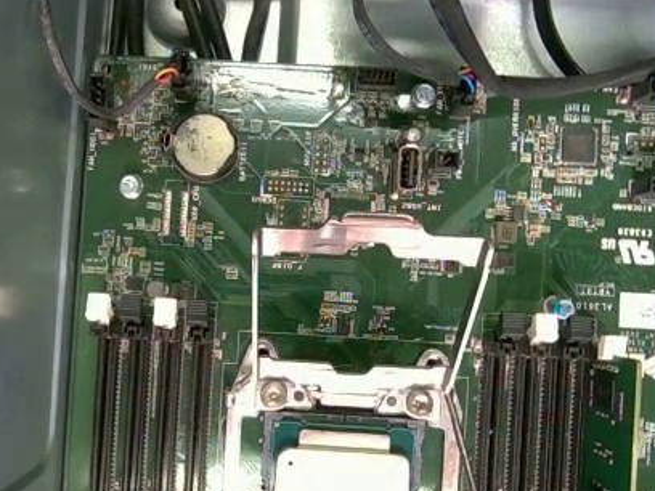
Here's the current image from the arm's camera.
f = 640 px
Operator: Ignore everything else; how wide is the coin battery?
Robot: 0.8 inches
